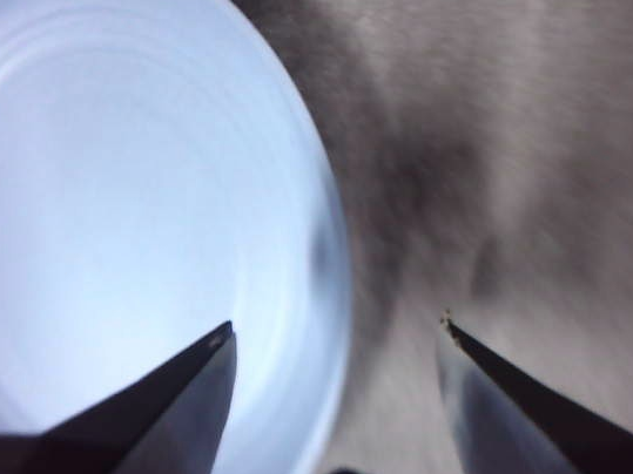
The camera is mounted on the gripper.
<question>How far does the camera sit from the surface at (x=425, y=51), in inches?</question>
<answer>Looks like 5.6 in.</answer>
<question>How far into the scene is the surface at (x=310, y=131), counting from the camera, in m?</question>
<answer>Around 0.155 m.</answer>
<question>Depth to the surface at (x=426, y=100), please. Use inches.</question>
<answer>About 5.7 in.</answer>
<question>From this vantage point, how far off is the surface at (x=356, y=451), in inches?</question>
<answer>It's roughly 6.4 in from the lens.</answer>
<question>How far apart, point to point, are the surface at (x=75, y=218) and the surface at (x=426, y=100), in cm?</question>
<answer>Roughly 12.6 cm in a straight line.</answer>
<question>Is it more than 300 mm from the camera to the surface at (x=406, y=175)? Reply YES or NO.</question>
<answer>NO</answer>
